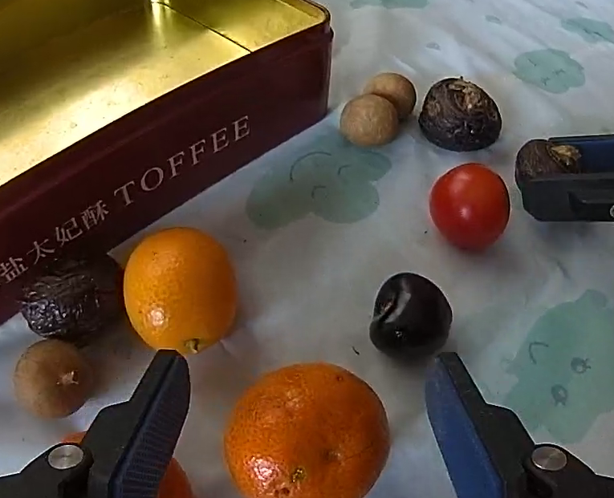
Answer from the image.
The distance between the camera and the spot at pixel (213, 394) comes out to 145 mm.
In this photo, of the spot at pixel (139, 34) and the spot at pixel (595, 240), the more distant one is the spot at pixel (139, 34).
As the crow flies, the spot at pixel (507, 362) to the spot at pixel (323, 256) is 76 mm.
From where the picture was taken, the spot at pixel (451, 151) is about 216 mm away.
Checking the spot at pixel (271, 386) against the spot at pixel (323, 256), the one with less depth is the spot at pixel (271, 386).
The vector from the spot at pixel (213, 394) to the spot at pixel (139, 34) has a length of 228 mm.
